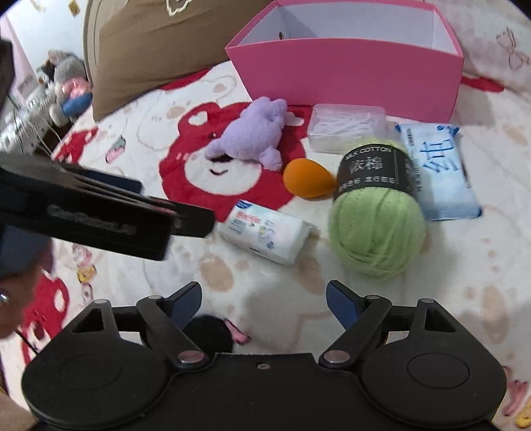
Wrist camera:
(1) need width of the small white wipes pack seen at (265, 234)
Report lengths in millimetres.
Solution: 48 millimetres
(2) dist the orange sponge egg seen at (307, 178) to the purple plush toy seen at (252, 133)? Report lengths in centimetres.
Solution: 9.8 centimetres
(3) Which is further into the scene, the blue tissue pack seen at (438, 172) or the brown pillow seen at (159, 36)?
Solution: The brown pillow
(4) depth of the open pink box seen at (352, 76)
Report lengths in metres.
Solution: 0.242 metres
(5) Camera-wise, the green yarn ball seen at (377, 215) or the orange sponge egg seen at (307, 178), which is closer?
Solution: The green yarn ball
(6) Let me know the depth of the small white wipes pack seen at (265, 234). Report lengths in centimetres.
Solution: 23.9 centimetres
